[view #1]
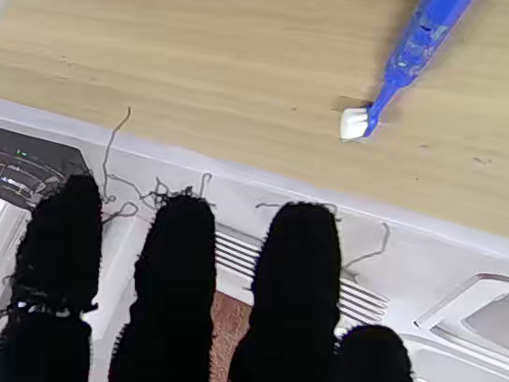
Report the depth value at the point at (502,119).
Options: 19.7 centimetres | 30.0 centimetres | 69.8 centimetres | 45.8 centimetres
30.0 centimetres

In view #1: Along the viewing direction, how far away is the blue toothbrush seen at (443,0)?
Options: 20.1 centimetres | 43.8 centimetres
20.1 centimetres

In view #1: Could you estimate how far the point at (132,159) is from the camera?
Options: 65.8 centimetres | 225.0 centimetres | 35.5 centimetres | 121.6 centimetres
65.8 centimetres

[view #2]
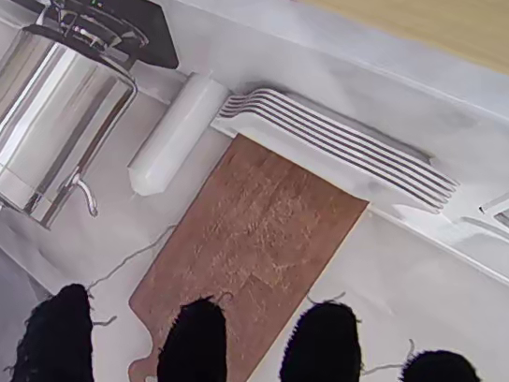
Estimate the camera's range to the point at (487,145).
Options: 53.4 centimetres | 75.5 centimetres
53.4 centimetres

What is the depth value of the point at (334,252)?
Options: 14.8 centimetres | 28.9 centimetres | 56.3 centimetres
56.3 centimetres

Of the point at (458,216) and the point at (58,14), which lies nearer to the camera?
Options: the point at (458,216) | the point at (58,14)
the point at (458,216)

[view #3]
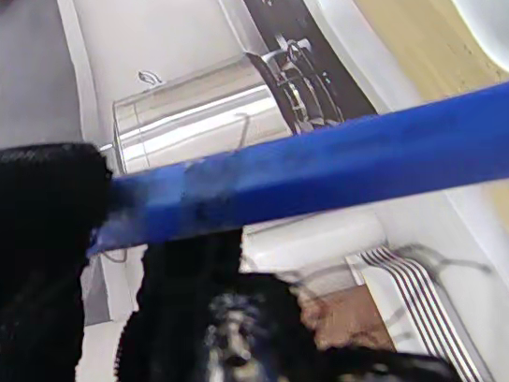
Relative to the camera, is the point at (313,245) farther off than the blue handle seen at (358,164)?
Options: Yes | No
Yes

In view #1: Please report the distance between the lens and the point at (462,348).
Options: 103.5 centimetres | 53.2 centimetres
53.2 centimetres

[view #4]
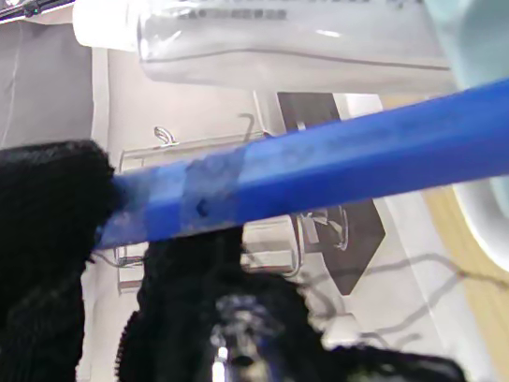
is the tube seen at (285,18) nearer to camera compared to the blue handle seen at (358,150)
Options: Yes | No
No

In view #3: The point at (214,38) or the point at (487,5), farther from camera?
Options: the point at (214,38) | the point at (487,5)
the point at (214,38)

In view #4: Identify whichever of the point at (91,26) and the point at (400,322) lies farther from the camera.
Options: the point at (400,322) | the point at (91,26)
the point at (400,322)

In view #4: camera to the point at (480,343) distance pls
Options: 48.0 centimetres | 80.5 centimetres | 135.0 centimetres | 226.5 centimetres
48.0 centimetres

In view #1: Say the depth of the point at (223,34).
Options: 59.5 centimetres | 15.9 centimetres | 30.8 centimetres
30.8 centimetres

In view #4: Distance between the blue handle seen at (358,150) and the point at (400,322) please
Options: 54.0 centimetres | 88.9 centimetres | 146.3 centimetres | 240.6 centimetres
54.0 centimetres

